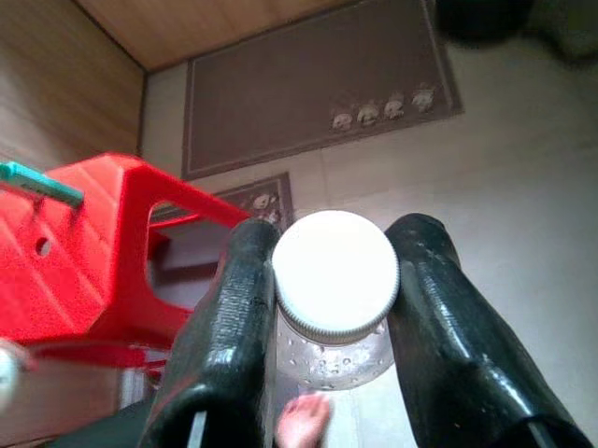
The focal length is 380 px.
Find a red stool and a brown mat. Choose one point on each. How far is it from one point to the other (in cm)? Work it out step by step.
Red stool: pixel (84, 242), depth ≈ 52.2 cm
Brown mat: pixel (318, 102), depth ≈ 99.1 cm
Difference across the image ≈ 48.8 cm
Depth difference = 99.1 - 52.2 = 46.9 cm
Distance = sqrt(difference across the image^2 + depth difference^2) = sqrt(48.8^2 + 46.9^2) = 67.7 cm
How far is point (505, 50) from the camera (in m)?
0.89
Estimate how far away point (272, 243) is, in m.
0.09
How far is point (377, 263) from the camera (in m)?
0.08
